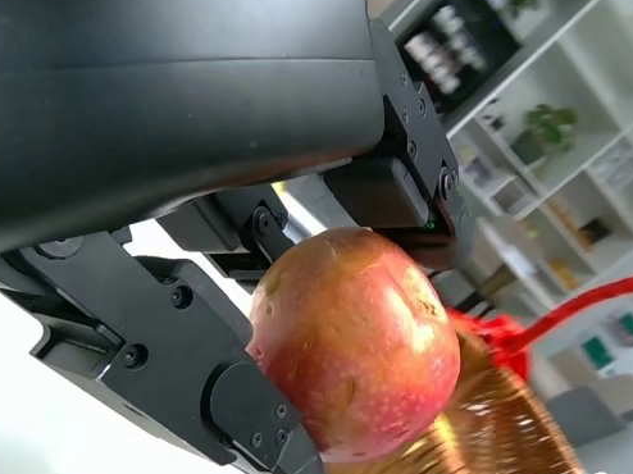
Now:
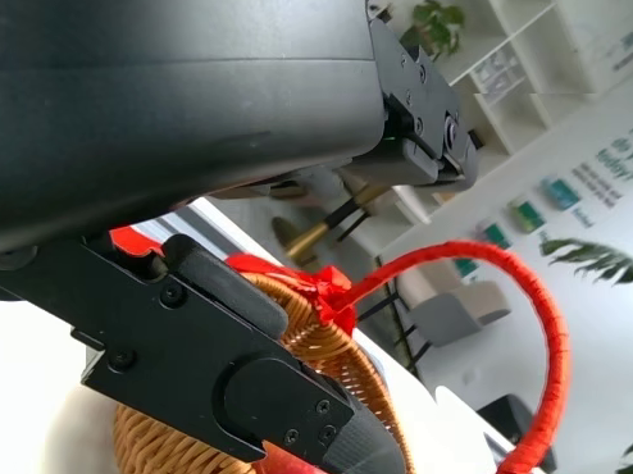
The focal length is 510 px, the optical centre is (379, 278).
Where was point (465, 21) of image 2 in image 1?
[578, 121]
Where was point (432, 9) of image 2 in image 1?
[543, 113]
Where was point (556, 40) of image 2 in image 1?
out of view
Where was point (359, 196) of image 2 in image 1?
[483, 288]
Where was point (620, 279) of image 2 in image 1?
out of view
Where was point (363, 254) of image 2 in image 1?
hidden
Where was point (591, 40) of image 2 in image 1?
out of view
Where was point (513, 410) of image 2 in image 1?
out of view
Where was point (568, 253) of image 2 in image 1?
out of view
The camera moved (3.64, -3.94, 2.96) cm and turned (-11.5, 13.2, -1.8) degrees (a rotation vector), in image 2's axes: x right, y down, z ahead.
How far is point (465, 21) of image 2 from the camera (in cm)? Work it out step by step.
Match in image 1: (578, 121)
Lens distortion: small
Corrected for the turn = (578, 121) rotated by (11.5, -13.2, 1.8) degrees = (469, 19)
Shift in x = 469 − 465 = 4 px, too small to triangulate
Estimated depth ≈ 359.1 cm
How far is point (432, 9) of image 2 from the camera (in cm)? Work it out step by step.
Match in image 1: (543, 113)
Lens distortion: small
Corrected for the turn = (543, 113) rotated by (11.5, -13.2, 1.8) degrees = (435, 6)
Shift in x = 435 − 432 = 3 px, too small to triangulate
Estimated depth ≈ 343.6 cm
